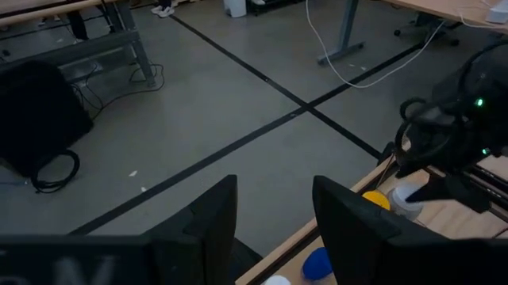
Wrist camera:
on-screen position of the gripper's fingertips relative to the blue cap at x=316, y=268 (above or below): above
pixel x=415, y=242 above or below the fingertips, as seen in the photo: below
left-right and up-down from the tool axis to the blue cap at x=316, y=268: 3.4 in to the right; 10.6 in down
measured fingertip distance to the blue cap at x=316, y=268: 14.0 in
